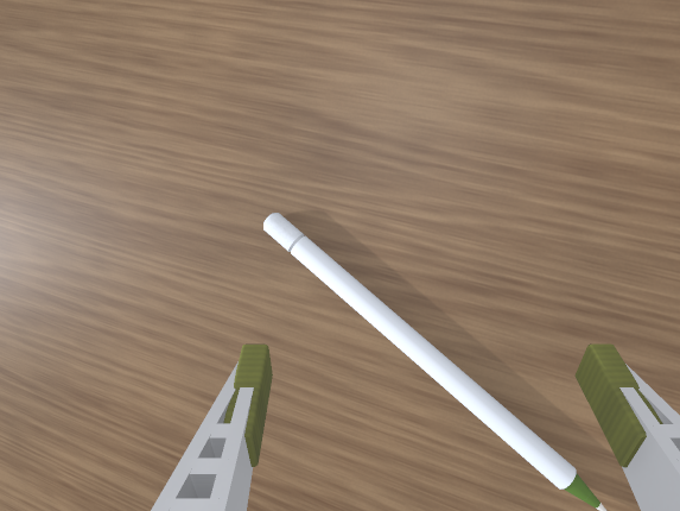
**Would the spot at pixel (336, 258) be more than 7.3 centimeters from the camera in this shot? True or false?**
True.

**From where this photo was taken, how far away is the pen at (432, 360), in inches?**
5.7

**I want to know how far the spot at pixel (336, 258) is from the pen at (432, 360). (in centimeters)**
4.6

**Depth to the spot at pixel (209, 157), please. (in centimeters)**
16.9

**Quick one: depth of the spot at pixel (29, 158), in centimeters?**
19.5

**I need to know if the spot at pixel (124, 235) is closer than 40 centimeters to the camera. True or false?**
True.

